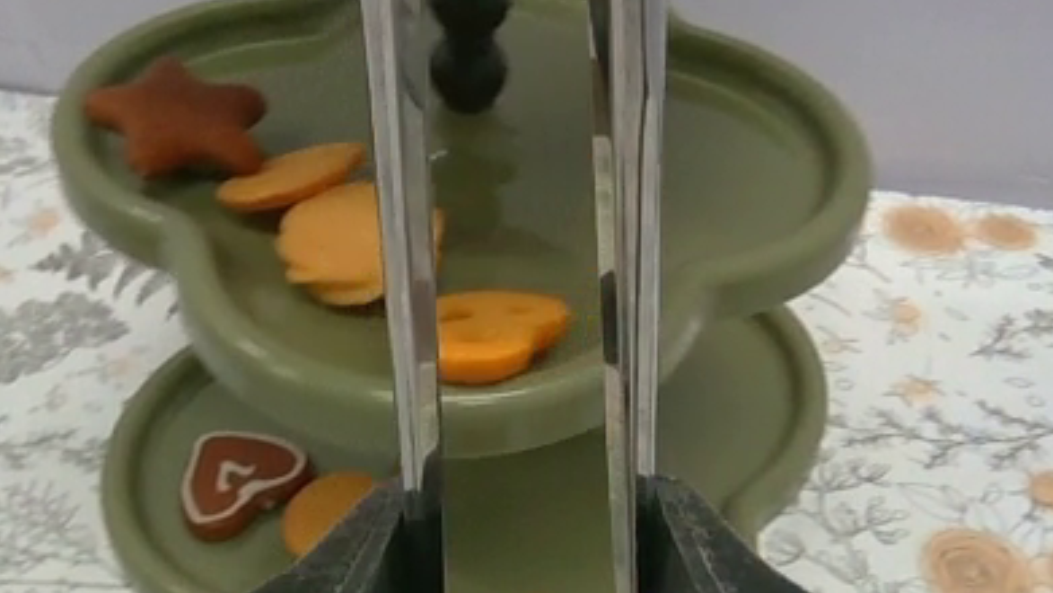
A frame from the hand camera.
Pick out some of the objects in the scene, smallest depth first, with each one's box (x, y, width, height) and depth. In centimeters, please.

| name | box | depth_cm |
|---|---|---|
| orange round cookie | [439, 291, 132, 94] | 24.5 |
| orange round cookie | [275, 181, 110, 126] | 26.9 |
| orange round cookie | [218, 143, 148, 70] | 28.7 |
| brown star cookie | [83, 57, 184, 121] | 29.7 |
| brown heart cookie | [180, 431, 130, 111] | 39.3 |

